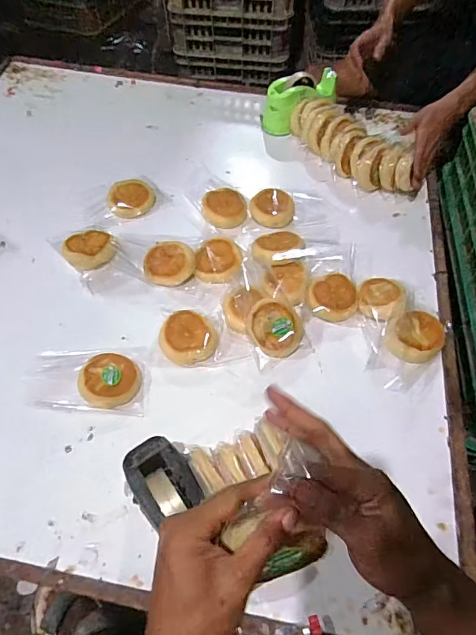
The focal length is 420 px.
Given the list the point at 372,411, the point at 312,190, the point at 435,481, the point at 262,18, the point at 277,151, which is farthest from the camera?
the point at 262,18

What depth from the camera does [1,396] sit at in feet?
2.331

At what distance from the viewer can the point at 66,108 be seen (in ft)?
3.665

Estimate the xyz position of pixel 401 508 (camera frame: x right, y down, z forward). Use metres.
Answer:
(0.122, 0.143, 0.315)

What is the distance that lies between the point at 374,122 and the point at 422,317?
2.010 ft

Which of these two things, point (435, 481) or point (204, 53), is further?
point (204, 53)

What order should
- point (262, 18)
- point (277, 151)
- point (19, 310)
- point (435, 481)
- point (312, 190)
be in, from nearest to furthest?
point (435, 481) < point (19, 310) < point (312, 190) < point (277, 151) < point (262, 18)

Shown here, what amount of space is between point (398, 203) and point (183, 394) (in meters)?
0.617

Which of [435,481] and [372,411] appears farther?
[372,411]

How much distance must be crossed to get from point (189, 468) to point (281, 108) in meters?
0.852

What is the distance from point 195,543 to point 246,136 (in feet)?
3.251

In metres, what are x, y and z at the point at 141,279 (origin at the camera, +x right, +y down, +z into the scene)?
(-0.189, -0.075, 0.824)

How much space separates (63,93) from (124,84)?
0.169 metres

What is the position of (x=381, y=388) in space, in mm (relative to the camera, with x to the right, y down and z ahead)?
(241, 119, 706)

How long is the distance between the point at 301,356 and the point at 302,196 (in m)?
0.378

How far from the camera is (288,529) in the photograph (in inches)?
12.24

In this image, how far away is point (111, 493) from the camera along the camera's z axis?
620 mm

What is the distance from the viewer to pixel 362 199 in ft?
3.068

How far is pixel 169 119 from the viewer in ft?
3.654

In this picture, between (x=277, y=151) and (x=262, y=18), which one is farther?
(x=262, y=18)

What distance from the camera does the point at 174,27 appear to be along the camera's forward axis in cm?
137.9

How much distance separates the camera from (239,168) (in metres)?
0.999

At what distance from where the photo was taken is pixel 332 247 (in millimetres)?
835
